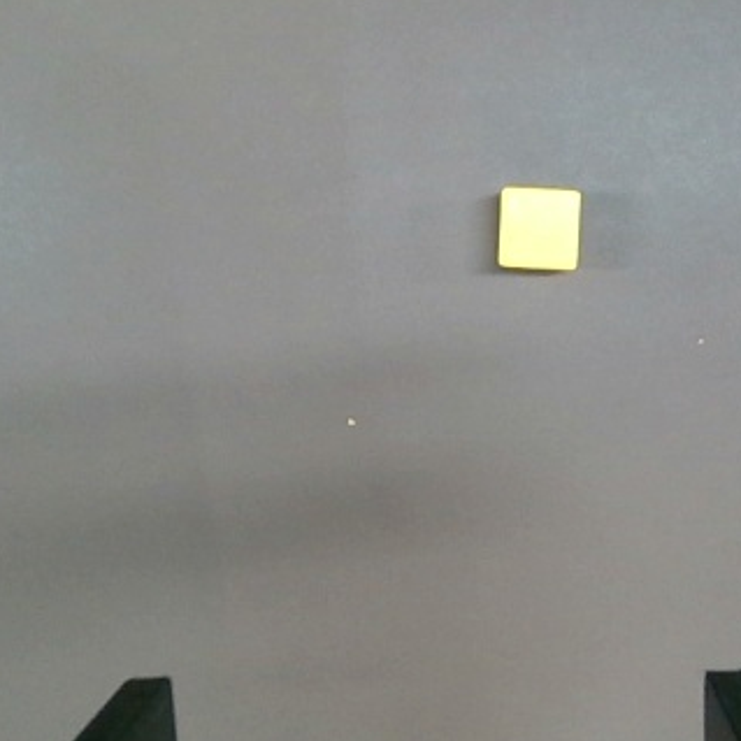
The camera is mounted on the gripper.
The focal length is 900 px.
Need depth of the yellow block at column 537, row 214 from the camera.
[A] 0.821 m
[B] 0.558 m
B
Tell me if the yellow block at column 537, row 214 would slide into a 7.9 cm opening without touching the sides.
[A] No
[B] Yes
B
